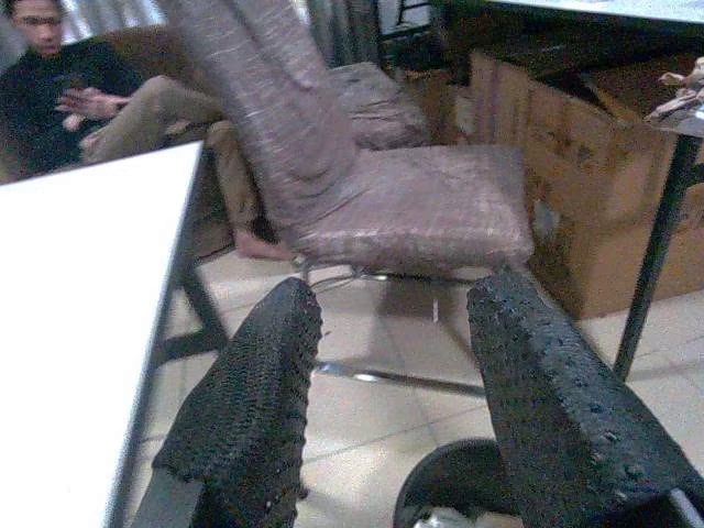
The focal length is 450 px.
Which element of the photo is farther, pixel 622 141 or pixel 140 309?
pixel 622 141

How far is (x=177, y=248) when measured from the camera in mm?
354

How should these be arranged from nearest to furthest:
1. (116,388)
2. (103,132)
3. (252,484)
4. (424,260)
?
(252,484)
(116,388)
(424,260)
(103,132)

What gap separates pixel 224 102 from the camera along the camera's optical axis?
0.746 meters

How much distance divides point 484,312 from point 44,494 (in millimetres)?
205

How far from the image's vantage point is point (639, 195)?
86.8 cm

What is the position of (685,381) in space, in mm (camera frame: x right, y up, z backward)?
(687, -239, -924)

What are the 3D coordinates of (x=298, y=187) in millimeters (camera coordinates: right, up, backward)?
(-106, 147, -838)

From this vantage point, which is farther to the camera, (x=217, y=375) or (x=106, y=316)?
(x=106, y=316)

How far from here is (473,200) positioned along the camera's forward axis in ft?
2.709

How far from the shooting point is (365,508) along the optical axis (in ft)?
2.740

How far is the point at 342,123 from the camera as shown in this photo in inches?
40.28

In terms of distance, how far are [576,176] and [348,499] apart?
0.798m

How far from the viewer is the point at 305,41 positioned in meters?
0.963

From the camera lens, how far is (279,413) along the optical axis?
6.6 centimetres

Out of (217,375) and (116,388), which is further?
(116,388)

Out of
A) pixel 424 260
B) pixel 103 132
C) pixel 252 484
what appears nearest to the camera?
pixel 252 484

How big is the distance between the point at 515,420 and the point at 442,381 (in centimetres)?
97.7

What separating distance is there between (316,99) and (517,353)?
95.6 centimetres

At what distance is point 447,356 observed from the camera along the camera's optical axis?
1060 mm

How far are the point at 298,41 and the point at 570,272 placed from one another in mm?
796

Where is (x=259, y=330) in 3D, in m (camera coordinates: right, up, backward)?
(-0.017, -0.011, -0.078)

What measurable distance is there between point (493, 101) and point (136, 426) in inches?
48.60
